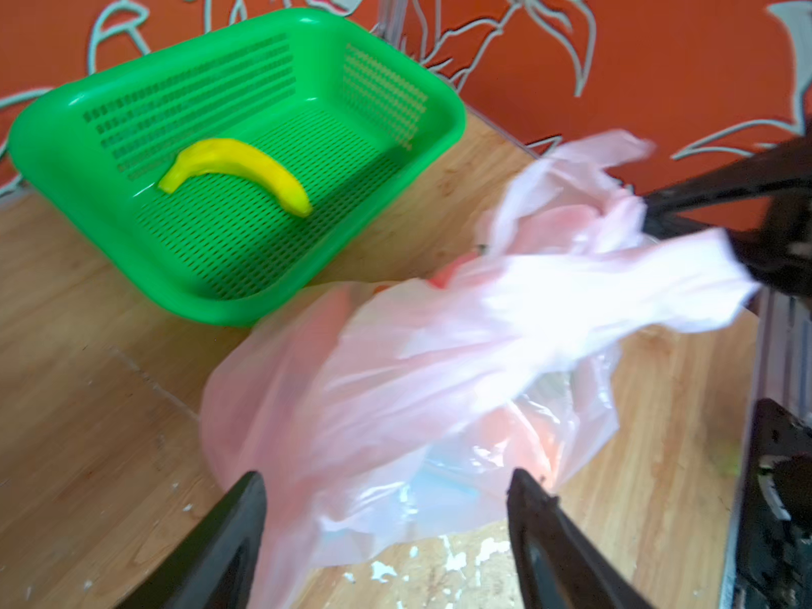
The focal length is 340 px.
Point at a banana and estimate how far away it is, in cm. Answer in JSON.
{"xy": [237, 163], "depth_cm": 37.5}
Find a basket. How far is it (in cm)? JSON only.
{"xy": [26, 159], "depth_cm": 25.3}
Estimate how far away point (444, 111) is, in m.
0.398
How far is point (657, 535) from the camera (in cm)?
30.6
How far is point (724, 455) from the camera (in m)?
0.357
